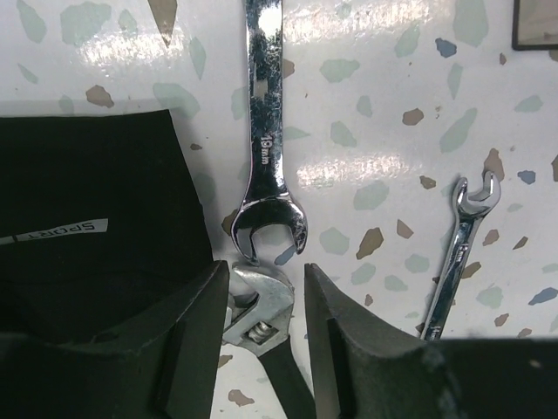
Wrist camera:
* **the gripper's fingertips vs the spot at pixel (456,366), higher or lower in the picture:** higher
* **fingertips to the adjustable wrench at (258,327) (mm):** 60
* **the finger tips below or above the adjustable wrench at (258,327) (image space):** above
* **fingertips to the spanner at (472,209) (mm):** 114
